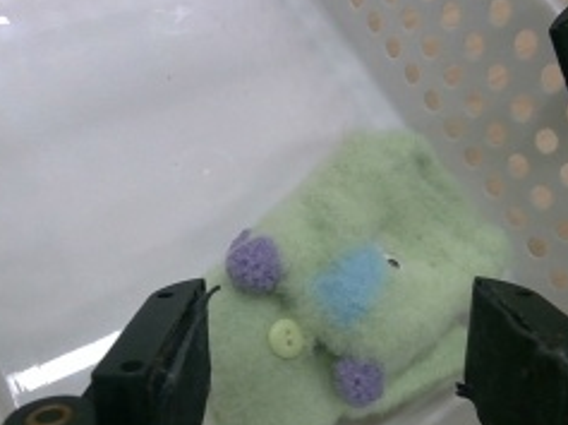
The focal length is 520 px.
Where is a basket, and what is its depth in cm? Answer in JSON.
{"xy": [51, 138], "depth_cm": 19.8}
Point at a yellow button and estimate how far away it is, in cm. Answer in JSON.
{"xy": [286, 342], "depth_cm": 15.1}
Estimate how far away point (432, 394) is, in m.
0.20
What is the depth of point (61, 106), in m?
0.20
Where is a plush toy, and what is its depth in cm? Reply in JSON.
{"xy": [339, 308], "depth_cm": 15.0}
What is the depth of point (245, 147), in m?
0.22
